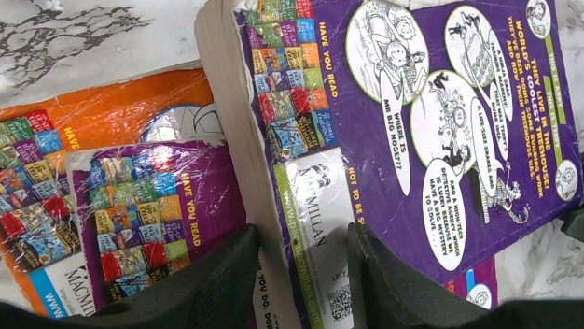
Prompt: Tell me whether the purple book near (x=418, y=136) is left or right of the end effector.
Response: Right

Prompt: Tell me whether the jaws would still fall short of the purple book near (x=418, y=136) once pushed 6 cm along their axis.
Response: No

